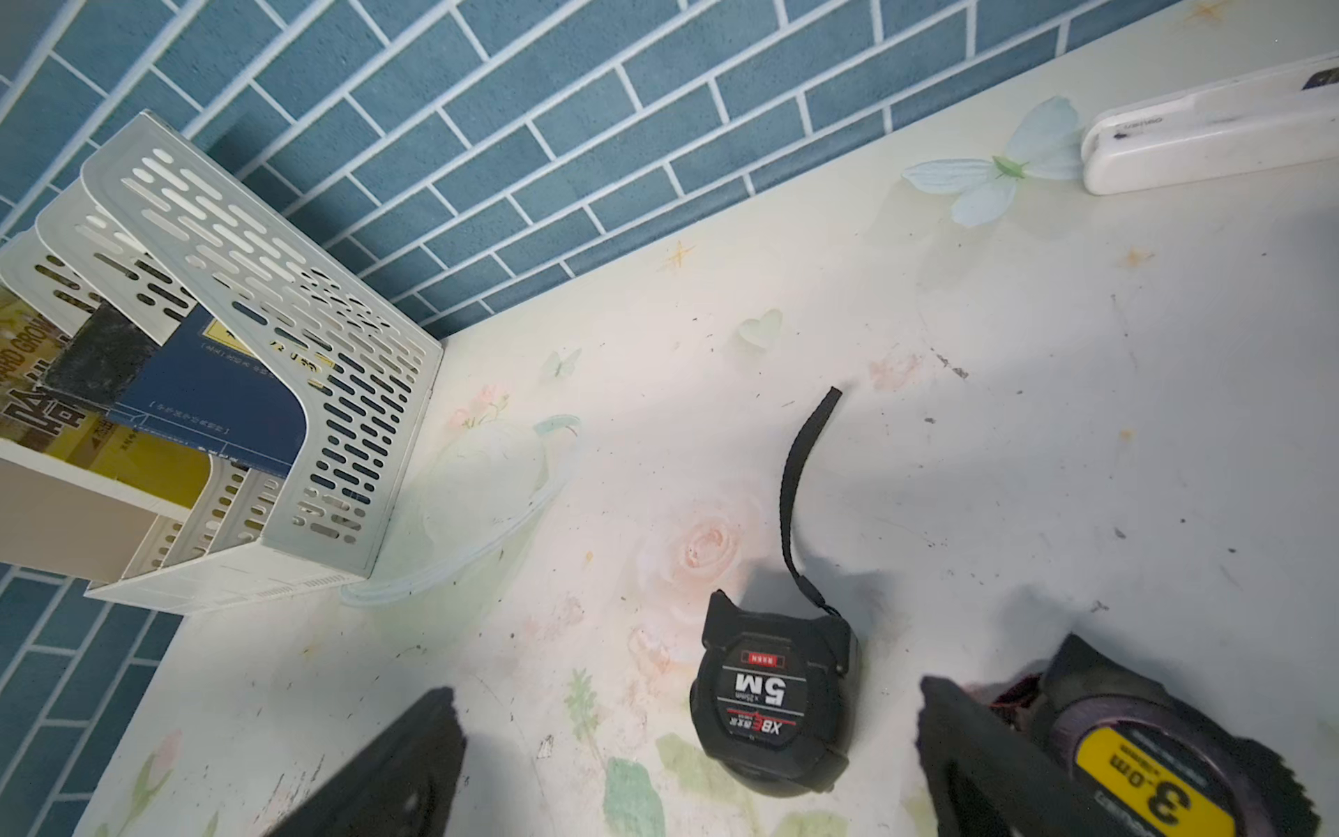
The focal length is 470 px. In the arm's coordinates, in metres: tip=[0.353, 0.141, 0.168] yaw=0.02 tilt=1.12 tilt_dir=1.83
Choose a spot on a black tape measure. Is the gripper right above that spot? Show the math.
Black tape measure: at (776, 713)
Spot straight below the gripper: (818, 741)
Error right in the image ≈ -0.016 m
Error up in the image ≈ 0.009 m
Image right, in the arm's axes = (cos(yaw), sin(yaw)) = (cos(0.02), sin(0.02)) = (1.000, 0.020)
Image up, in the arm's axes = (-sin(yaw), cos(yaw)) = (-0.020, 1.000)
Move = error right * image right + error up * image up = -0.016 * (1.000, 0.020) + 0.009 * (-0.020, 1.000) = (-0.016, 0.009) m
Target = tip + move = (0.353, 0.141) + (-0.016, 0.009) = (0.337, 0.150) m
Distance to move = sqrt((-0.016)^2 + 0.009^2) = 0.018 m
Lined up (within 0.02 m)? 0.018 < 0.02, so yes
